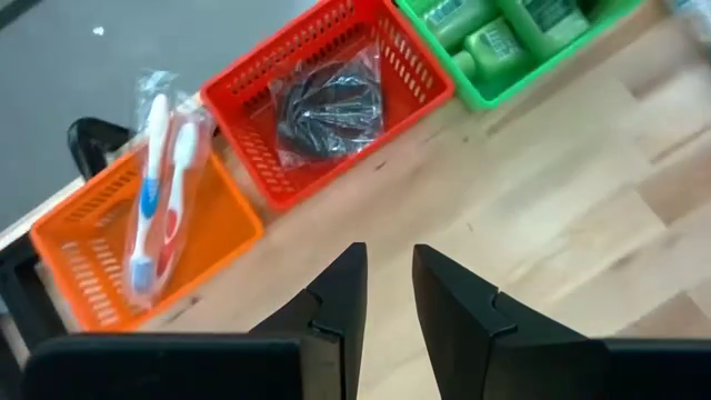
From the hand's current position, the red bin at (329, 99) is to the left.
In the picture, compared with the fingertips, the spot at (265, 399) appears lower.
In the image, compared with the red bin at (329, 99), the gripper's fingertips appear lower.
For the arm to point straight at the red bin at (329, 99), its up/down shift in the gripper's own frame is 35 mm up.
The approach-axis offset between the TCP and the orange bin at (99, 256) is 168 mm.
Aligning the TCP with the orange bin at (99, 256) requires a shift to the left.
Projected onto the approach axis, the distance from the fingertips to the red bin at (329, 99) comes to 206 mm.
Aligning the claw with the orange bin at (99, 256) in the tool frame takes 227 mm to the left and 89 mm down.
